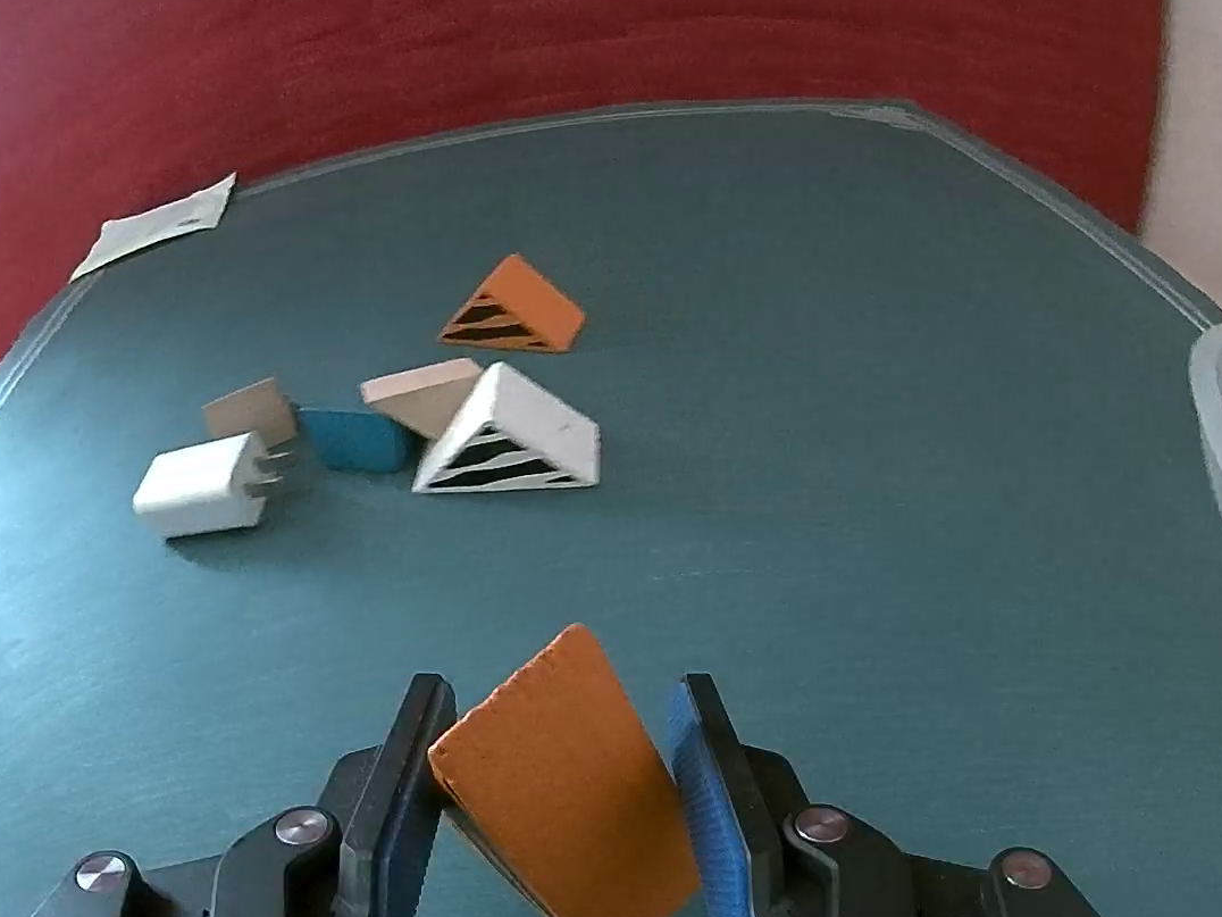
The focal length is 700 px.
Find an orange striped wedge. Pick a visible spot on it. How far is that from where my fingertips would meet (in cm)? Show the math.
Where the fingertips would meet: pixel (569, 681), depth ≈ 13.1 cm
Orange striped wedge: pixel (515, 309), depth ≈ 26.1 cm
Ahead = object depth − fingertip depth = 26.1 − 13.1 = 13.0 cm
Right of the fingertips ≈ -2.1 cm
Down from the fingertips ≈ -10.7 cm
Straight-line distance = √(ahead² + right² + down²) = √(13.0² + (-2.1)² + (-10.7)²) = 17.0 cm
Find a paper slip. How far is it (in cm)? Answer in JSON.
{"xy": [157, 230], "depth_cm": 48.8}
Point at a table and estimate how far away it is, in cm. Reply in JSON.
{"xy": [793, 349], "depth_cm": 25.1}
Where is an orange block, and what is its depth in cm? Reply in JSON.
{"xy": [566, 792], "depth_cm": 10.2}
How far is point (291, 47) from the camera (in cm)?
48.4
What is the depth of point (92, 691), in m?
0.178
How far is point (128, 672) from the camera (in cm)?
18.2
